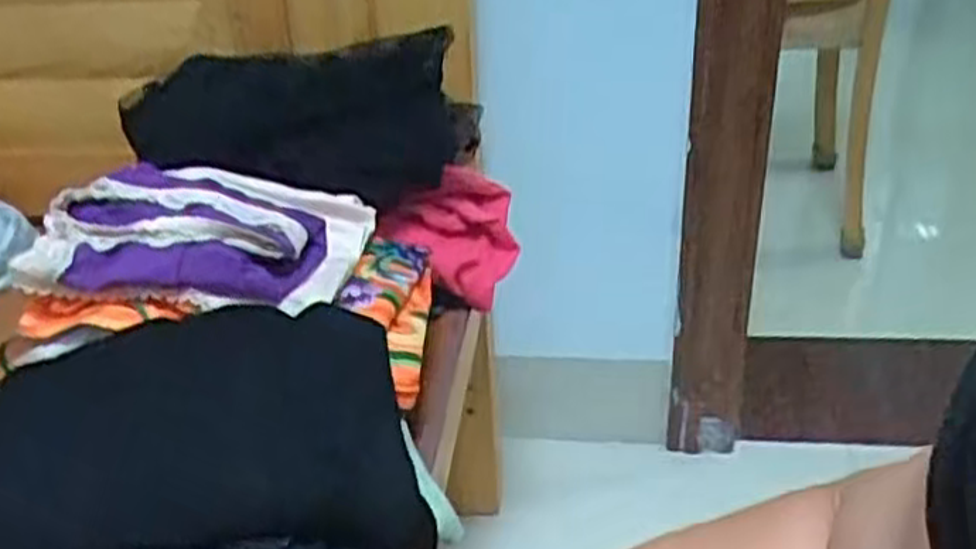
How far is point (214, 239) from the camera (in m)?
0.610
